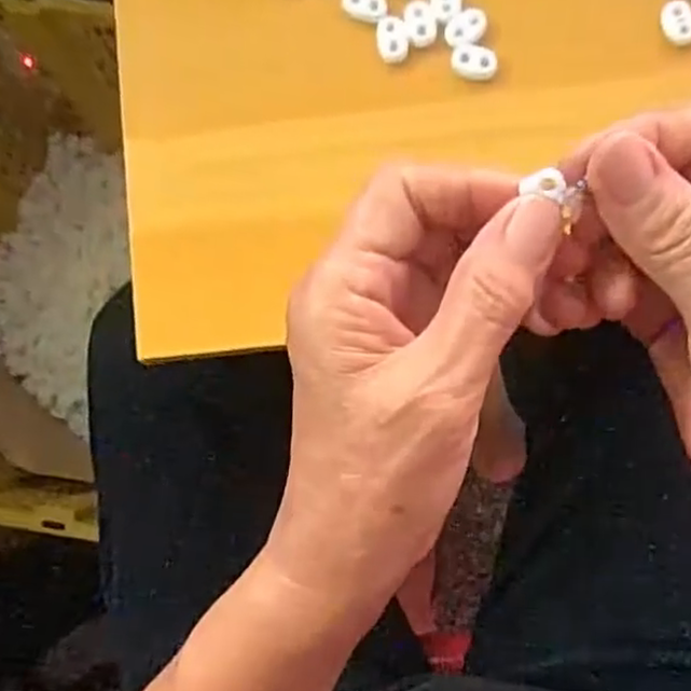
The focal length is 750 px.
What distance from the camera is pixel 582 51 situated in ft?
1.235

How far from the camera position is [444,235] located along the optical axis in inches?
9.00

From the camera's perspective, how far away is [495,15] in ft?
1.259

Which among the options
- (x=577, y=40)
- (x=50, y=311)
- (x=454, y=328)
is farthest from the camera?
(x=50, y=311)

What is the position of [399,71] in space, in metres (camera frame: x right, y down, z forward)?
(0.028, -0.135, 0.384)

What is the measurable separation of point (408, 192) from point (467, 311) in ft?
0.127

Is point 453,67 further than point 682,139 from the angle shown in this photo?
Yes

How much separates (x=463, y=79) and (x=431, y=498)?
0.249 m

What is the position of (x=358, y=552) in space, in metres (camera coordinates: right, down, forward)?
(0.004, 0.058, 0.205)

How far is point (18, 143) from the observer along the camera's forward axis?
35.58 inches

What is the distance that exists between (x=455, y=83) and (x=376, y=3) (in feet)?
0.183

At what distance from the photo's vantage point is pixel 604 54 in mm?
376

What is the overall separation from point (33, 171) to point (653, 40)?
0.757m

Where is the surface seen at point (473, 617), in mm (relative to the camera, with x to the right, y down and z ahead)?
(72, 152, 403)

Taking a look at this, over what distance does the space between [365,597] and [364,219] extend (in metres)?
0.111

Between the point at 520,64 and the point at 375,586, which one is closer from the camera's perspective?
the point at 375,586

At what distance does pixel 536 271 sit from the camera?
0.206m

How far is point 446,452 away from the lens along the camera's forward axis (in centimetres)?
20.0

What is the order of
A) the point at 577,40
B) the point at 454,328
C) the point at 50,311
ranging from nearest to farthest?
the point at 454,328, the point at 577,40, the point at 50,311

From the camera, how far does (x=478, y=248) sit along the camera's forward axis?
20.7cm

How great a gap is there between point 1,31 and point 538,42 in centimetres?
70.3

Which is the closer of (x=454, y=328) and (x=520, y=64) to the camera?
(x=454, y=328)

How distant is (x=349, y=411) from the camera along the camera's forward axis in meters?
0.205
